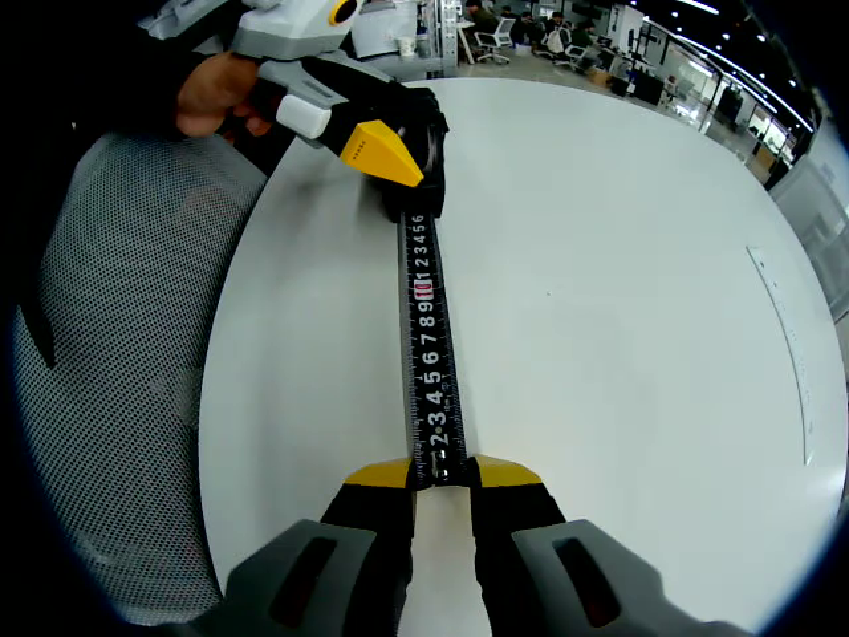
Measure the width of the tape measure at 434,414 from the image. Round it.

Around 2 centimetres.

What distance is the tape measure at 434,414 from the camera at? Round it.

Around 12 centimetres.

